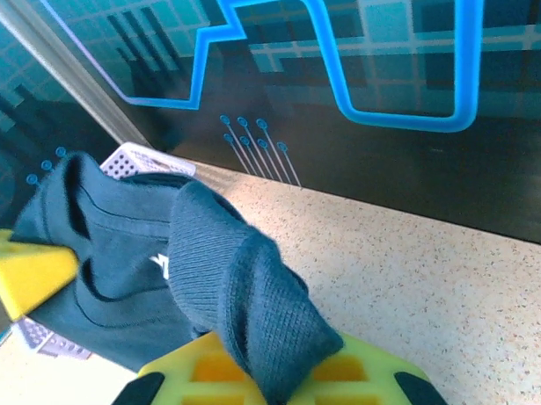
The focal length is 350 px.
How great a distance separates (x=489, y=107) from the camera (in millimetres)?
271

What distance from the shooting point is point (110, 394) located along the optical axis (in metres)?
0.445

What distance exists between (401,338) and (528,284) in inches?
5.34

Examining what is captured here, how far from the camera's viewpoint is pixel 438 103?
11.57 inches

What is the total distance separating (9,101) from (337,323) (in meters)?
0.653

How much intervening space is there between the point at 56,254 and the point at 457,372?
0.343 metres

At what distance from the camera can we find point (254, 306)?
62 mm

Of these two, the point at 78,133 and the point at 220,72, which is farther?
the point at 78,133

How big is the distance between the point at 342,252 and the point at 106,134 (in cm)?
57.4

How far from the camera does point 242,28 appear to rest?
35.3 cm

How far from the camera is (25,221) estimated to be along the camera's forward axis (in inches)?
7.69

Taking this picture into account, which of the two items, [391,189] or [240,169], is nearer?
[391,189]

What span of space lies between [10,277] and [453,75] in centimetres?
31.9

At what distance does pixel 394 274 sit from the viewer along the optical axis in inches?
15.57

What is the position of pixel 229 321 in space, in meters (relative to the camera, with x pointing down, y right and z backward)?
(0.022, -0.008, -0.063)

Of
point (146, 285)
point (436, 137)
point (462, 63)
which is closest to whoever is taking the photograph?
point (146, 285)

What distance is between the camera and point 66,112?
0.670 m

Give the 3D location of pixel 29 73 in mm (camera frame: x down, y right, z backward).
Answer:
(-230, -429, -613)

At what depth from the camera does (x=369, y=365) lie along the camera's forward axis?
0.064 m

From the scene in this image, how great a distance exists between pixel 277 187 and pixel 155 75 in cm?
25.5

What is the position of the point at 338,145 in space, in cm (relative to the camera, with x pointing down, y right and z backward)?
(-6.8, 8.1, -41.3)

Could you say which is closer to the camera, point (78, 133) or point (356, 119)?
point (356, 119)

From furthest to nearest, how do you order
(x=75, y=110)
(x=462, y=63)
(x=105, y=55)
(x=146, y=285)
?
(x=75, y=110) → (x=105, y=55) → (x=462, y=63) → (x=146, y=285)
